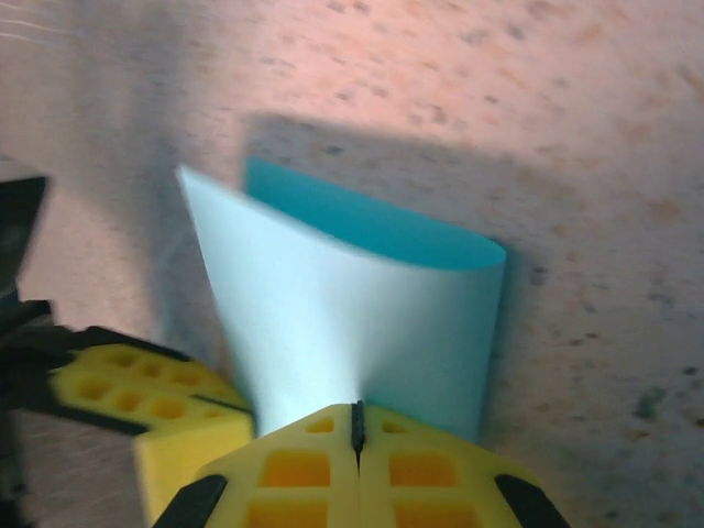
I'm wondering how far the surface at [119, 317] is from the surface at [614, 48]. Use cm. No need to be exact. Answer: Around 27cm
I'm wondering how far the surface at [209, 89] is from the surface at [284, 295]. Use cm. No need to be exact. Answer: Around 8cm
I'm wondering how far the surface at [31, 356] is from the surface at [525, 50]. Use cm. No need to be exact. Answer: Around 16cm
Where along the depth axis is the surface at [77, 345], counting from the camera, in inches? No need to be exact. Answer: Around 6in
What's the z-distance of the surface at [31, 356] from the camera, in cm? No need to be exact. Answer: Around 14cm
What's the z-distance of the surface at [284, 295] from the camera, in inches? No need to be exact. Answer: Around 5in
